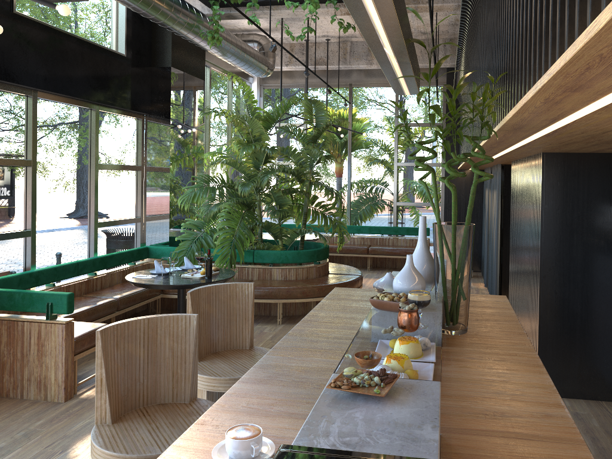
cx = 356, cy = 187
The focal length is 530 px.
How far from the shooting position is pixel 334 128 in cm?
1116

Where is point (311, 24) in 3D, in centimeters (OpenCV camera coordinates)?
(-78, -280, 911)

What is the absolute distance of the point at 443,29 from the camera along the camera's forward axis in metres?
9.31

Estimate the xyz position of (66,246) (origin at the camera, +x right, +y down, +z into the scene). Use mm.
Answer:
(-3211, 659, 5878)

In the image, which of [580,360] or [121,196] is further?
[121,196]

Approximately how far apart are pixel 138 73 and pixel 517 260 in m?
5.26

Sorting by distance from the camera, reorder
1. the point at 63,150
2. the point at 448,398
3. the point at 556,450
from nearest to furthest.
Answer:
the point at 556,450
the point at 448,398
the point at 63,150

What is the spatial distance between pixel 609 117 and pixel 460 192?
28.1ft

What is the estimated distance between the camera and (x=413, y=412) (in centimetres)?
131

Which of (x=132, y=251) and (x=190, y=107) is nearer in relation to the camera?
(x=132, y=251)

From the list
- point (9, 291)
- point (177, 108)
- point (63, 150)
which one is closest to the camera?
point (9, 291)

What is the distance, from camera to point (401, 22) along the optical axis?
6.24 feet

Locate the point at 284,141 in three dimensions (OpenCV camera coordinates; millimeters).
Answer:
(-1537, -977, 11339)

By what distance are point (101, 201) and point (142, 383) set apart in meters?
4.61

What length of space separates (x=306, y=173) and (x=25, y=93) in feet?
11.3

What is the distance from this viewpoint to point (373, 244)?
428 inches

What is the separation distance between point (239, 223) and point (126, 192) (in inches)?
60.7

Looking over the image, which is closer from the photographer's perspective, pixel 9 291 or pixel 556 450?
pixel 556 450

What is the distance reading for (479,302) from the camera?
319 cm

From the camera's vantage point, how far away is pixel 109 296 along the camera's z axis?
18.9ft

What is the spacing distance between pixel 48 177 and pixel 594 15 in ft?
19.3

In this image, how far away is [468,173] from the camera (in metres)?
10.5

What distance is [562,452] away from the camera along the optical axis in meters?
1.42
